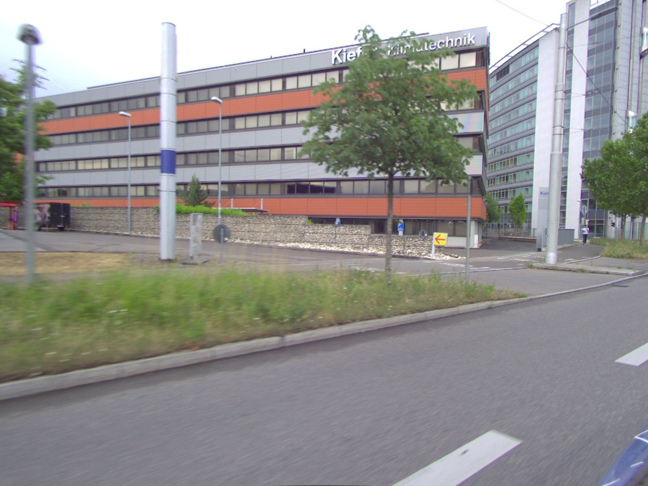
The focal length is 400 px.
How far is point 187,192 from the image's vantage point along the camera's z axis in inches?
1843

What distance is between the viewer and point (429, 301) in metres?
8.03

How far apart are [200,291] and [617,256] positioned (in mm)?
28230

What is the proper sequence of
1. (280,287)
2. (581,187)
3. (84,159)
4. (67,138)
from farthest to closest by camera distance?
1. (581,187)
2. (67,138)
3. (84,159)
4. (280,287)

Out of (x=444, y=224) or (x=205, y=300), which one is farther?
(x=444, y=224)

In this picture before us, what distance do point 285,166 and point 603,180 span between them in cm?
3098

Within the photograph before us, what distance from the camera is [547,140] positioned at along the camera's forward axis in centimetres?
7952

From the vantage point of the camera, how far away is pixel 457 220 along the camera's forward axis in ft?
134

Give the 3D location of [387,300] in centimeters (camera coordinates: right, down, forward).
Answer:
(123, 107, 784)

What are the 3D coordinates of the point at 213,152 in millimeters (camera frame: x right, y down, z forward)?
(-15037, -11770, 54463)

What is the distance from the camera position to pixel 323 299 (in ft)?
24.0

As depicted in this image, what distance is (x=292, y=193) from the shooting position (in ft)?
155

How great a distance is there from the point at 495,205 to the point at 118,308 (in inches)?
2494

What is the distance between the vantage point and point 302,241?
953 inches

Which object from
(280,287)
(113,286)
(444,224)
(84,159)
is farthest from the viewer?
(84,159)

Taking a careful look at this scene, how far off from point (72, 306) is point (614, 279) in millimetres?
16788

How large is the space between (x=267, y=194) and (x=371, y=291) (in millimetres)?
41647

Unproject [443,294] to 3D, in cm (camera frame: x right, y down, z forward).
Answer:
(258, 106, 870)

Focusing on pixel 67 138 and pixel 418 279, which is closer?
pixel 418 279

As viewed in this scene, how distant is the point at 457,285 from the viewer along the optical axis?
10.2 metres

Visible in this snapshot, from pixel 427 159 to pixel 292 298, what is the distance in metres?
3.89

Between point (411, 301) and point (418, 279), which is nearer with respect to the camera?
point (411, 301)

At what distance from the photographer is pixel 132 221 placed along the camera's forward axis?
29.6 meters
